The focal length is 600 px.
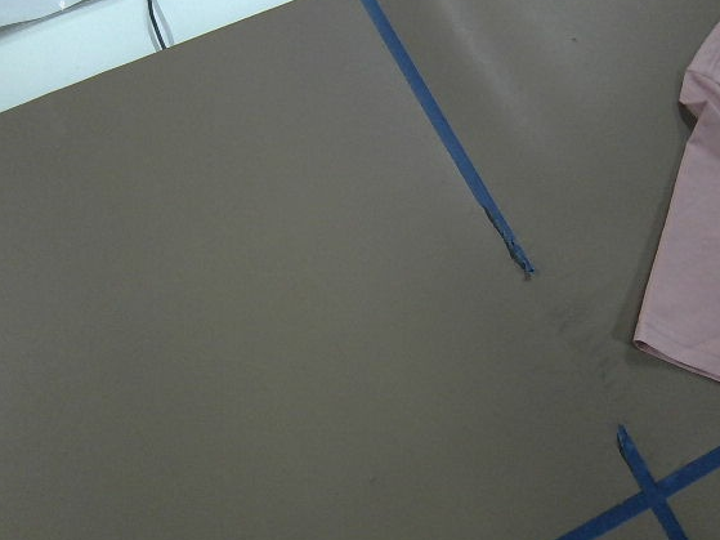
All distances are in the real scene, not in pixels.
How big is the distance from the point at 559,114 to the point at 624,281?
0.125 metres

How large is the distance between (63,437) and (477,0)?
405mm

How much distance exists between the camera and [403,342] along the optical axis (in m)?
0.371

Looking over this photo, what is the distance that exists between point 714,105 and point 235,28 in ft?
1.134

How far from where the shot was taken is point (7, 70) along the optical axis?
52.0 centimetres

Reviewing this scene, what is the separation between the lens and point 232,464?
1.149 ft

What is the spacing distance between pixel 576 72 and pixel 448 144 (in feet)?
0.362

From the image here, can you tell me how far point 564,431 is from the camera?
14.04 inches

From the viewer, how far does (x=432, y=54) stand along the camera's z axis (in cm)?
42.9

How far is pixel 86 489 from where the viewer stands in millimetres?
346

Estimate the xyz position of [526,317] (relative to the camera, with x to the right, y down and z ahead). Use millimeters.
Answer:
(105, 30, 376)

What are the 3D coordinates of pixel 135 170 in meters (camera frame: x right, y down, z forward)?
(-0.149, -0.066, 0.401)

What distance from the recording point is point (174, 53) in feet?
1.398

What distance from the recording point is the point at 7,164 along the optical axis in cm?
40.1

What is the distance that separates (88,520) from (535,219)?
32.6 centimetres

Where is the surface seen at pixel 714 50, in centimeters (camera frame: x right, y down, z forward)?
(25.9, -16.0, 43.2)

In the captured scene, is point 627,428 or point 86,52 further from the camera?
point 86,52

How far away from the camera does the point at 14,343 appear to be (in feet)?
1.209

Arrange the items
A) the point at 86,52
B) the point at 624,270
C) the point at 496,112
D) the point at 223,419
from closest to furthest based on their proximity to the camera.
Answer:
the point at 223,419, the point at 624,270, the point at 496,112, the point at 86,52

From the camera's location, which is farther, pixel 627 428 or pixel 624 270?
pixel 624 270

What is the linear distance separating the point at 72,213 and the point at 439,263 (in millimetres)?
240

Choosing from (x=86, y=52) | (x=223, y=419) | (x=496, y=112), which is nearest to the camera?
(x=223, y=419)
